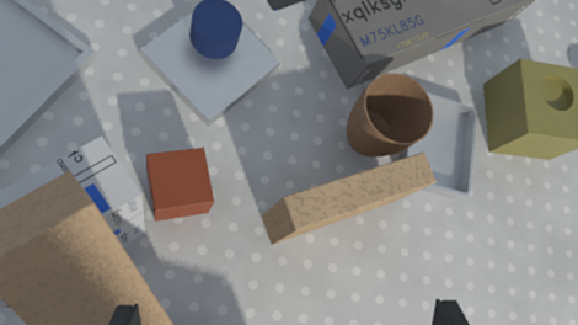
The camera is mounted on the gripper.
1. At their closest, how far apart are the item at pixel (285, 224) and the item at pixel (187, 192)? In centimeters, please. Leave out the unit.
3.6
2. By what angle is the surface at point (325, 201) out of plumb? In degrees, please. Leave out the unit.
90
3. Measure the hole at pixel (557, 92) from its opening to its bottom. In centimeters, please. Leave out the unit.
0.7
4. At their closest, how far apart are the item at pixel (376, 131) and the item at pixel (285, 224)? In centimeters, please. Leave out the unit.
0.8
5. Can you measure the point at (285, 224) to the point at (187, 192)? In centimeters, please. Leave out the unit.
6.2
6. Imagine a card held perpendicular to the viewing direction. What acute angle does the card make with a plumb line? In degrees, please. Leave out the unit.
66
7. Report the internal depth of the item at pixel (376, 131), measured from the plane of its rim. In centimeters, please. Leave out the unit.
4.6
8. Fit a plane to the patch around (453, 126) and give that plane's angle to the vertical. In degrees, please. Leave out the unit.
90
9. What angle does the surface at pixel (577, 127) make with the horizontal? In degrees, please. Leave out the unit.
0
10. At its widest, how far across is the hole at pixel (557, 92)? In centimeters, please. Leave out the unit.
3.0
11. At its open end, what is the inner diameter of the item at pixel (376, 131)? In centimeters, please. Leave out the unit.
4.8
